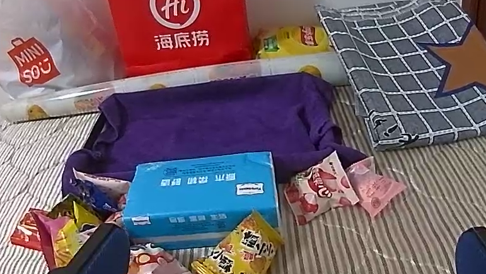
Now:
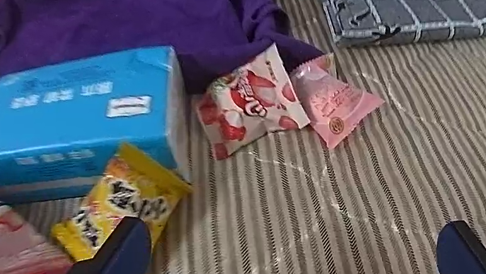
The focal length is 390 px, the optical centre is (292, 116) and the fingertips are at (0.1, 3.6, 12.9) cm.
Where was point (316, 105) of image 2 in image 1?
[362, 190]
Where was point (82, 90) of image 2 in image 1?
[214, 177]
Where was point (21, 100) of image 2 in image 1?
[167, 181]
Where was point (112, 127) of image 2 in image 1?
[240, 201]
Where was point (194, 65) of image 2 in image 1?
[281, 164]
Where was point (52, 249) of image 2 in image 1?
out of view
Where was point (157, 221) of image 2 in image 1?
[269, 257]
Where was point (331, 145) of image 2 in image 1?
[372, 215]
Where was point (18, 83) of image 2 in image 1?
[160, 169]
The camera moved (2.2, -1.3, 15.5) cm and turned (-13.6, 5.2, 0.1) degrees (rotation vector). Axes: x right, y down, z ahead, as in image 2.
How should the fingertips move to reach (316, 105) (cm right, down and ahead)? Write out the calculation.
In image 1: (362, 190)
Lens distortion: small
Corrected for the turn = (362, 190) rotated by (13.6, -5.2, -0.1) degrees = (325, 96)
Parallax in x = 325 − 316 = 9 px, too small to triangulate
Depth ≈ 27.4 cm
Right of the camera = (x − centre x) × depth ÷ focal length = (316 − 292) × 27.4 ÷ 390 = 1.7 cm
Down from the camera = (y − centre y) × depth ÷ focal length = (105 − 116) × 27.4 ÷ 390 = -0.8 cm
Offset = (right, down, depth) − fingertips = (1.7, -0.8, 27.4) − (0.1, 3.6, 12.9) = (1.6, -4.4, 14.5) cm
Between the fingers? no
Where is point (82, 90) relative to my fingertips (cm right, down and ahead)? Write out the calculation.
In image 1: (214, 177)
Lens distortion: too large to triangulate
Depth ≈ 22.3 cm
Right of the camera ≈ -13.4 cm
Down from the camera ≈ -1.7 cm
Offset = (right, down, depth) − fingertips = (-13.4, -1.7, 22.3) − (0.1, 3.6, 12.9) = (-13.5, -5.3, 9.4) cm
Between the fingers? no
